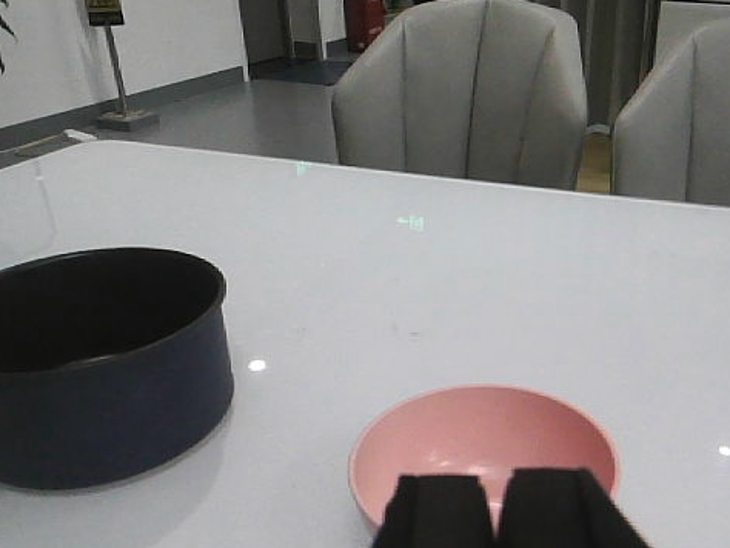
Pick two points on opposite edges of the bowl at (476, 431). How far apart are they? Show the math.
Real size ≈ 13.5 cm
Opposite edges: (350, 460), (612, 447)
Size in the image = √((612 - 350)² + (460 - 447)²) = 262 px
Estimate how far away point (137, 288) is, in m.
0.554
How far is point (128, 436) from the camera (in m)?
0.438
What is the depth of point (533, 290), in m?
0.687
